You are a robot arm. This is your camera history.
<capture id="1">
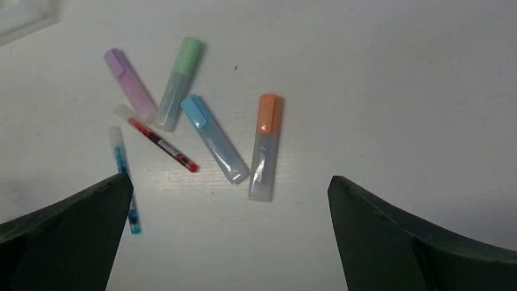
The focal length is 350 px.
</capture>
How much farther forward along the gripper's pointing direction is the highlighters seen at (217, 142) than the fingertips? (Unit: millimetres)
172 mm
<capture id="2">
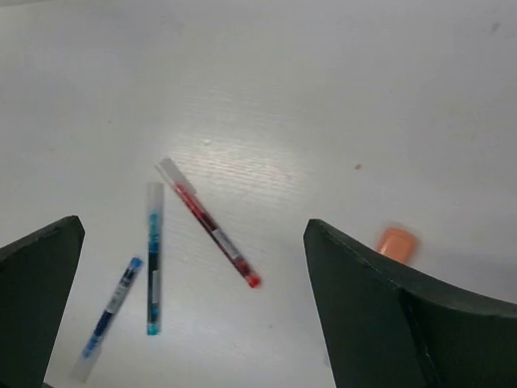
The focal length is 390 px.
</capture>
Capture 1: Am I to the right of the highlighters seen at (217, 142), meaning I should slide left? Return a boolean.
true
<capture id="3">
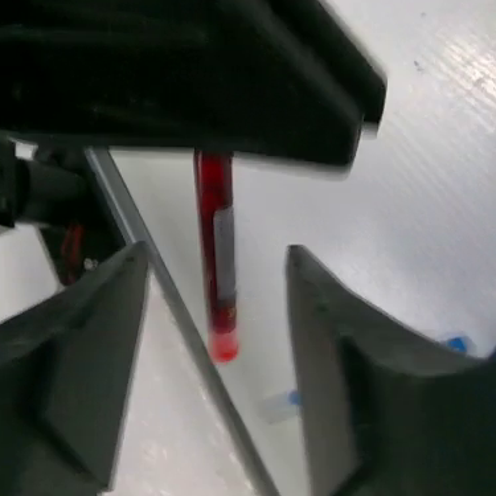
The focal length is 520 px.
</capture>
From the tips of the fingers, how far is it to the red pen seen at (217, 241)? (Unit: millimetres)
13 mm
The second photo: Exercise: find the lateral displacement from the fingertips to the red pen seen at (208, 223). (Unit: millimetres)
right: 6 mm
